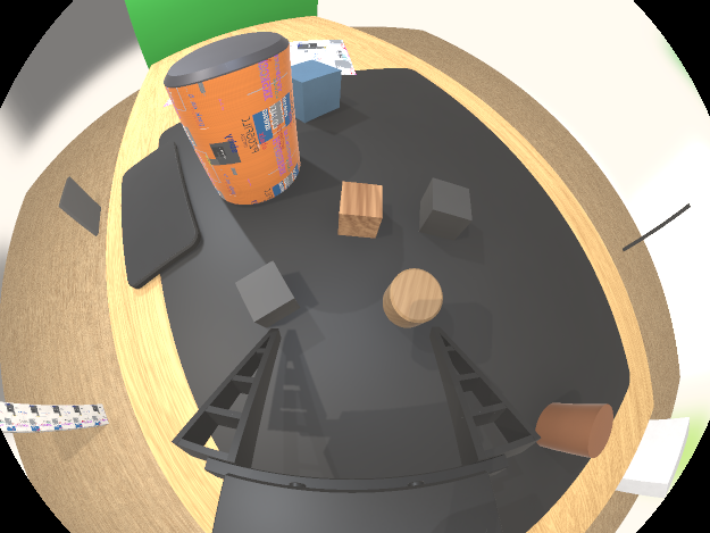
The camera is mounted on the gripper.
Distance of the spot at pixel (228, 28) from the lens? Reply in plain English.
The distance from the camera to the spot at pixel (228, 28) is 38.4 centimetres.

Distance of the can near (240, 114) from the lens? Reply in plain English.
The distance from the camera to the can near (240, 114) is 9.5 centimetres.

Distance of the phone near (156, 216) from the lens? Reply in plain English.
The distance from the camera to the phone near (156, 216) is 14.9 centimetres.

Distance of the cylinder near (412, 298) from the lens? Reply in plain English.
The distance from the camera to the cylinder near (412, 298) is 12.8 centimetres.

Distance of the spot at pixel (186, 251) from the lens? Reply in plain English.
The distance from the camera to the spot at pixel (186, 251) is 14.5 centimetres.

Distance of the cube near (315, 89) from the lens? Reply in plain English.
The distance from the camera to the cube near (315, 89) is 18.2 centimetres.

